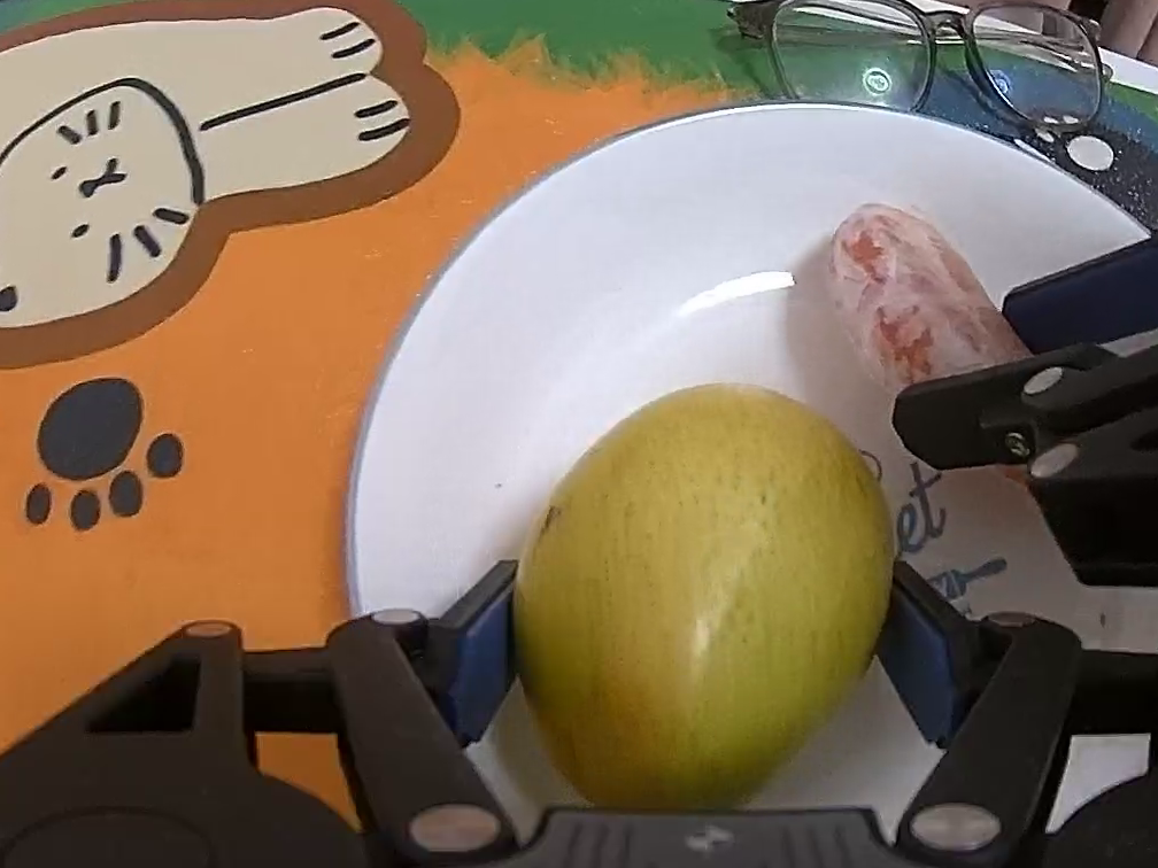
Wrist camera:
Which sits further from the lens, the yellow-green pear or the white plate?
a: the yellow-green pear b: the white plate
b
The yellow-green pear: how wide?
a: 7 centimeters b: 4 centimeters
a
